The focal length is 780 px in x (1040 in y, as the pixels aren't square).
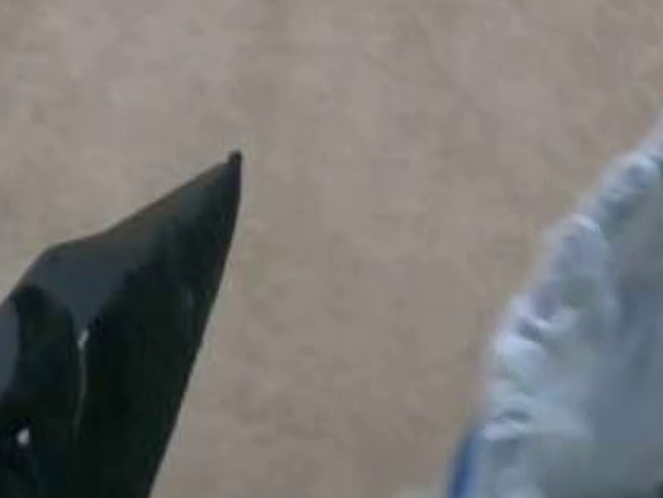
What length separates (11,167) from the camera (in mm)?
562

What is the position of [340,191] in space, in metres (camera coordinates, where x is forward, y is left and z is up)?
(0.518, -0.008, 0.029)

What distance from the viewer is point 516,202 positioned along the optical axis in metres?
0.495

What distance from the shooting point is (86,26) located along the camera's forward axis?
603mm

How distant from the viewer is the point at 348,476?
44.7cm

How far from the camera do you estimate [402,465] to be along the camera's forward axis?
0.444 m

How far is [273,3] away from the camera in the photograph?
1.928ft

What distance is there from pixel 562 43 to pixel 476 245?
141 millimetres

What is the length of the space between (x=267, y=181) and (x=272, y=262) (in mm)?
47

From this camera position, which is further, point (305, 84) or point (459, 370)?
point (305, 84)

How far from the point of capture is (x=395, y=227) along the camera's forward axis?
502mm

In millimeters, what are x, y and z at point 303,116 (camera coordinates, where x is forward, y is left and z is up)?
(545, 17, 69)

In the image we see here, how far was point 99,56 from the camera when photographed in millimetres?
590

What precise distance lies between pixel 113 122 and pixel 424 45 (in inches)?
8.61

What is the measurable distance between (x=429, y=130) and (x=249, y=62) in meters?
0.137

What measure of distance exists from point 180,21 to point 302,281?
0.194 metres

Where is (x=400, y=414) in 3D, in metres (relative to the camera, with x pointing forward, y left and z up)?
(0.455, -0.042, -0.073)

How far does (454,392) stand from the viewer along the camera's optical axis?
0.455 metres

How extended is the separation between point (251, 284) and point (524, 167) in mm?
186
